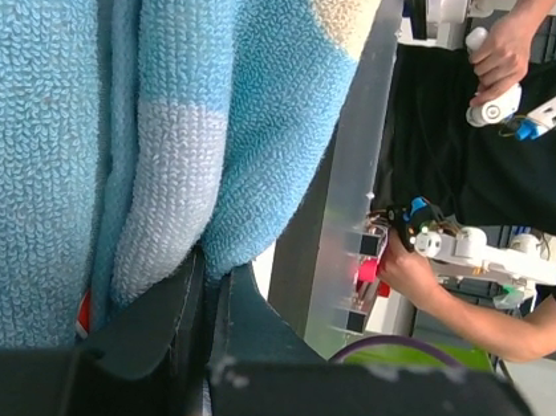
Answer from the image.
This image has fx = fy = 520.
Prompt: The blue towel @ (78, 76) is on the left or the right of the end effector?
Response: left

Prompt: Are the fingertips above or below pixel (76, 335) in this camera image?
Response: above

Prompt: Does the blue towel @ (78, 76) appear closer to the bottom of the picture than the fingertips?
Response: no

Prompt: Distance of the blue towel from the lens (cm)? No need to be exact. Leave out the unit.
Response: 9

